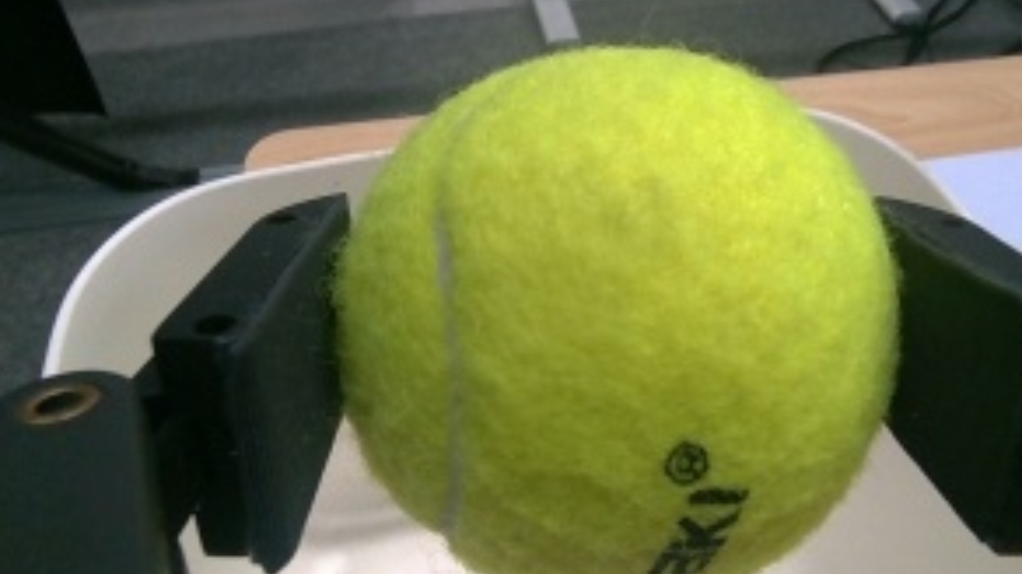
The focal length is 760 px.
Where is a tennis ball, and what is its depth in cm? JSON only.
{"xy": [614, 278], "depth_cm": 7.7}
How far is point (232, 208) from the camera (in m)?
0.16
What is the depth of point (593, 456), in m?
0.08
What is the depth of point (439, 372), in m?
0.08
